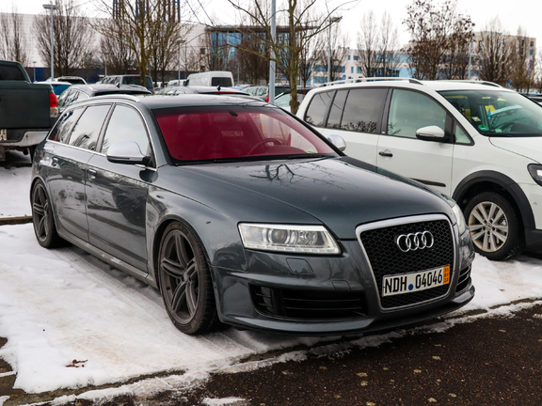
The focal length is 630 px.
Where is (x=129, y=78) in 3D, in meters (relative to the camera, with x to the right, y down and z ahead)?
(-6.59, -5.80, 29.10)

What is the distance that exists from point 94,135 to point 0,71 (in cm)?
799

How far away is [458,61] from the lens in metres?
37.9

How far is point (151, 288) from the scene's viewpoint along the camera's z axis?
5195mm

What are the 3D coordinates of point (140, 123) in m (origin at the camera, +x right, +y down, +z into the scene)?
(-1.02, -0.62, 4.90)

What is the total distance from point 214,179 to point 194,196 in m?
0.19

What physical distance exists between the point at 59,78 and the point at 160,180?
3267 cm

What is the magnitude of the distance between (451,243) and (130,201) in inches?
90.4

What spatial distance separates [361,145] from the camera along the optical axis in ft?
25.1

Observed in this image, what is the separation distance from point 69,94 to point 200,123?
1313 cm

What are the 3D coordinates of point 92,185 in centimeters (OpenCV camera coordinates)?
(-149, -15, 523)

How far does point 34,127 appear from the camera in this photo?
10630 mm

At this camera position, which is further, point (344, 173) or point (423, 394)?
point (344, 173)

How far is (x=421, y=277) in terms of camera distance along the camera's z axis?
3775 millimetres

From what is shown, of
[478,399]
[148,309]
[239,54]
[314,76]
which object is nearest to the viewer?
[478,399]

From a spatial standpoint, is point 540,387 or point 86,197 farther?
point 86,197

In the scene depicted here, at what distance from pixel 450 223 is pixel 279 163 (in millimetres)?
1320

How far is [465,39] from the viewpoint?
3342 centimetres

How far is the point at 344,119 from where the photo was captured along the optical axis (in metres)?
8.06

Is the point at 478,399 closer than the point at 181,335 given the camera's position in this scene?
Yes

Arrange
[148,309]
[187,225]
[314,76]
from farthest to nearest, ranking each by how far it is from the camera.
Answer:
[314,76] > [148,309] > [187,225]

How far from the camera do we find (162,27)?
23.1 meters

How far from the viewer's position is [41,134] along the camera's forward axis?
10.8 meters
